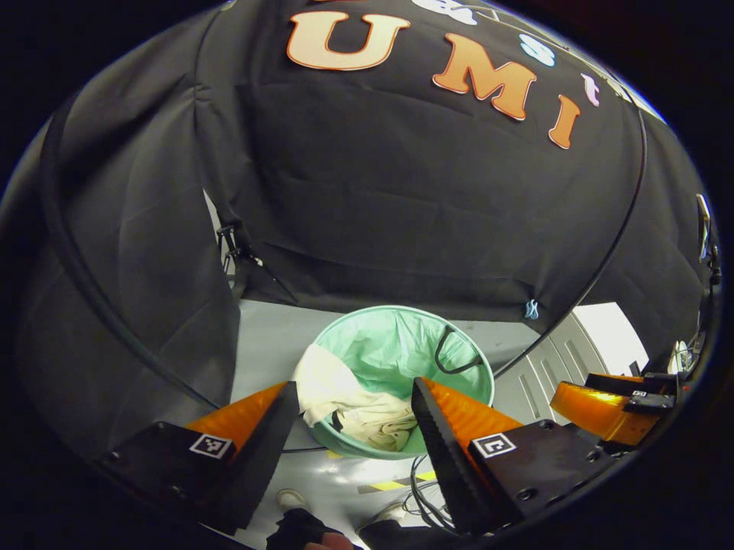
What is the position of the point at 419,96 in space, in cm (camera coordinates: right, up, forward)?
(15.3, 55.9, 49.1)

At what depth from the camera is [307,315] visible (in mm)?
1104

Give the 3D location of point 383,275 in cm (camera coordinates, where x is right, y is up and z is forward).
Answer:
(6.8, -0.2, 100.2)

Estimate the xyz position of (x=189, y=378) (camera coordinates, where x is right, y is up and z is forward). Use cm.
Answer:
(-52.0, -34.8, 51.9)

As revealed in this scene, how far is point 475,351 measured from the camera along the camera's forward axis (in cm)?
53.2

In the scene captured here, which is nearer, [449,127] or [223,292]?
[449,127]

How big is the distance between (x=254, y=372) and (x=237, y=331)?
0.699ft

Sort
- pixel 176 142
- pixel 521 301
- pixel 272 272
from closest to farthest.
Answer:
pixel 176 142 → pixel 272 272 → pixel 521 301

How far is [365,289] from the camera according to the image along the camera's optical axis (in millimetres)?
1069

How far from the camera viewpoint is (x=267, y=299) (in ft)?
3.567

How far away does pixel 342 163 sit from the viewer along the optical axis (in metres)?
0.640

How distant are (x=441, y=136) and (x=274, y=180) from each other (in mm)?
527

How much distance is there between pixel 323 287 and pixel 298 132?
0.715 meters

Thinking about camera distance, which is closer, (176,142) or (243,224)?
(176,142)

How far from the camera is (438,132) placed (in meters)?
0.576

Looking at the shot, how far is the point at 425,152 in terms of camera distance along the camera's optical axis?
2.045 feet

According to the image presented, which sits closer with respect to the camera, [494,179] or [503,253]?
[494,179]

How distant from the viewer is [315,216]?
2.564 ft

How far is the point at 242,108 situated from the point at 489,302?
1.412 m

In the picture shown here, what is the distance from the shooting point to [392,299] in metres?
1.129

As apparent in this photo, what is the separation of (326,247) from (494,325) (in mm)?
1097

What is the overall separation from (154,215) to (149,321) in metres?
0.281

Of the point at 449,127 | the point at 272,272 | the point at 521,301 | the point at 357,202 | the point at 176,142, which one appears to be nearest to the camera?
the point at 176,142
